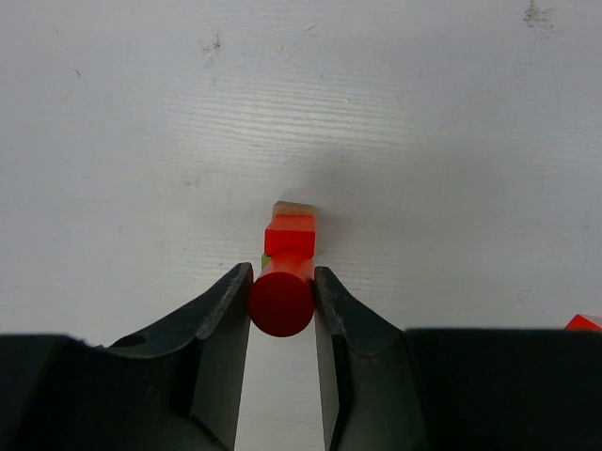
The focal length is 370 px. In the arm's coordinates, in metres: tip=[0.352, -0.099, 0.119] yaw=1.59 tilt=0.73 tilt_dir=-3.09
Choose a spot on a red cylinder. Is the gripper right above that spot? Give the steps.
Red cylinder: at (280, 298)
Where the gripper would land: (283, 273)
Error right in the picture ≈ 0.000 m
Error up in the picture ≈ -0.005 m
Picture right, in the arm's axes = (cos(yaw), sin(yaw)) = (cos(1.59), sin(1.59)) = (-0.019, 1.000)
Picture up, in the arm's axes = (-sin(yaw), cos(yaw)) = (-1.000, -0.019)
Move = error right × picture right + error up × picture up = 0.000 × (-0.019, 1.000) + (-0.005) × (-1.000, -0.019) = (0.005, 0.000) m
Target = tip + move = (0.352, -0.099) + (0.005, 0.000) = (0.357, -0.099) m
Distance to move = √(0.005² + 0.000²) = 0.005 m
Lined up (within 0.02 m)? 0.005 < 0.02, so yes
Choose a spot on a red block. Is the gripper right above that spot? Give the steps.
Red block: at (289, 232)
Where the gripper would land: (283, 273)
Error right in the picture ≈ 0.000 m
Error up in the picture ≈ 0.012 m
Picture right, in the arm's axes = (cos(yaw), sin(yaw)) = (cos(1.59), sin(1.59)) = (-0.019, 1.000)
Picture up, in the arm's axes = (-sin(yaw), cos(yaw)) = (-1.000, -0.019)
Move = error right × picture right + error up × picture up = 0.000 × (-0.019, 1.000) + 0.012 × (-1.000, -0.019) = (-0.012, 0.000) m
Target = tip + move = (0.352, -0.099) + (-0.012, 0.000) = (0.340, -0.099) m
Distance to move = √((-0.012)² + 0.000²) = 0.012 m
Lined up (within 0.02 m)? 0.012 < 0.02, so yes
